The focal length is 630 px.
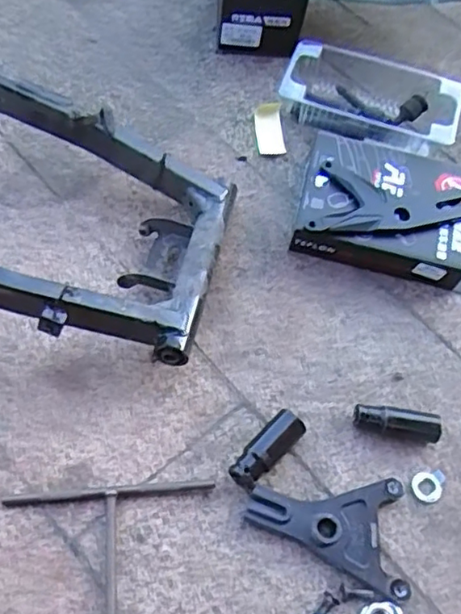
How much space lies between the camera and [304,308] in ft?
2.104

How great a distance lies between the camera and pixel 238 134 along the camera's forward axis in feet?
2.435

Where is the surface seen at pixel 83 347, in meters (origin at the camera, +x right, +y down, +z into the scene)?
(-0.141, 0.039, 0.595)

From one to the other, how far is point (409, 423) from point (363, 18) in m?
0.565

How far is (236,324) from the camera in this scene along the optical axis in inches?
24.60

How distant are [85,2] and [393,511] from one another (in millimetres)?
717

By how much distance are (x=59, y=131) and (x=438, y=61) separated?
501 millimetres

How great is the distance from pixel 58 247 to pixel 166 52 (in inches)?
12.54

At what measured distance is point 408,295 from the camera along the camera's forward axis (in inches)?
25.97

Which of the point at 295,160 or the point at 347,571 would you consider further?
the point at 295,160

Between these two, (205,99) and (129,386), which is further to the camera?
(205,99)

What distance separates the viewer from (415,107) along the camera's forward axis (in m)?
0.756

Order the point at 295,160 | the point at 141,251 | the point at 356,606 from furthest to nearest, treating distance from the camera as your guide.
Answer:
the point at 295,160
the point at 141,251
the point at 356,606

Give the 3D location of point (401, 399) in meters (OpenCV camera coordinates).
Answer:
(0.163, 0.089, 0.607)

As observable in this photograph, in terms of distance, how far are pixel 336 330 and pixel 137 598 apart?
0.308m

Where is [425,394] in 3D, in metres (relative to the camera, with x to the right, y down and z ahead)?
(0.187, 0.084, 0.612)

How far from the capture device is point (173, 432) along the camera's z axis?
0.567 metres

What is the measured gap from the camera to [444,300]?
0.664 metres

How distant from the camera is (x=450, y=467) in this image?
0.579 meters

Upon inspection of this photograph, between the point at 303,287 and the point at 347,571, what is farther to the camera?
the point at 303,287

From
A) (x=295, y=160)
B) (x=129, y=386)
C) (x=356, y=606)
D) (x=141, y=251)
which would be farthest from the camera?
(x=295, y=160)

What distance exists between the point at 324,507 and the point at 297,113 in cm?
44.3

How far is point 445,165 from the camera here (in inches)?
27.57
